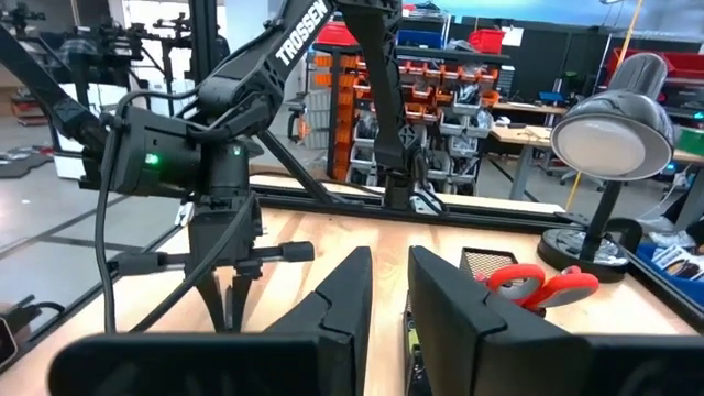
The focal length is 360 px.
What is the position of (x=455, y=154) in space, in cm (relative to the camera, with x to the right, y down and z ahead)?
(62.7, -27.8, 218.1)

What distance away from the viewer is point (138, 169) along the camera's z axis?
0.950ft

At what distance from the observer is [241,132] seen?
33.7 cm

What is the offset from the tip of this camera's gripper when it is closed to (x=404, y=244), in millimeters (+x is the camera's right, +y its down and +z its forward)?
(72, 54, 471)

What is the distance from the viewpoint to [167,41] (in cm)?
308.6

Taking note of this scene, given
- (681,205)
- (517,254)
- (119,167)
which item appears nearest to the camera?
(119,167)

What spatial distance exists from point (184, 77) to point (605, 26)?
4.422 metres

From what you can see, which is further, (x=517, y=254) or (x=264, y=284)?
(x=517, y=254)

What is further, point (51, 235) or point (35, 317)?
point (51, 235)

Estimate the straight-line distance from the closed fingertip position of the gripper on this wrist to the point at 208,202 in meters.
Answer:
0.256

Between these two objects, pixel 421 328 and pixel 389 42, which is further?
pixel 389 42

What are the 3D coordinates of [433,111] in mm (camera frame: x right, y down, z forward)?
(480, -527, 2126)

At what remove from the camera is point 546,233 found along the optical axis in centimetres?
59.6

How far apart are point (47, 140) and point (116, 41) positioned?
1657 millimetres

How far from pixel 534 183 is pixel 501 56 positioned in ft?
5.981

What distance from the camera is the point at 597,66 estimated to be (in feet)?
12.056

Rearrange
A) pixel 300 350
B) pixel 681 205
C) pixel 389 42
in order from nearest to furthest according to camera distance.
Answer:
pixel 300 350 → pixel 389 42 → pixel 681 205

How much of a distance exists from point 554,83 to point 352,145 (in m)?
2.691

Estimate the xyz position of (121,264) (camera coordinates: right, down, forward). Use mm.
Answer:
(-216, 60, 329)

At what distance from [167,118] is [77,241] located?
7.293ft

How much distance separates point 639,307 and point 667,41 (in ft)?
17.072

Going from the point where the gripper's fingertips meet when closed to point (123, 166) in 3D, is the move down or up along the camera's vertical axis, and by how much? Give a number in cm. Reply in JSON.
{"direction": "up", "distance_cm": 4.5}

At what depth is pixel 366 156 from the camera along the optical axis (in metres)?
2.339

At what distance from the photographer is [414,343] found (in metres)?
0.334

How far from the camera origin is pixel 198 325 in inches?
14.80

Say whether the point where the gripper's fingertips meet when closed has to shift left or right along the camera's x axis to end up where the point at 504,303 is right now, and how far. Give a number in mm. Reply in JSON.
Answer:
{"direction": "right", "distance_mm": 18}

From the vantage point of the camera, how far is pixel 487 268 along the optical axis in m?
0.343
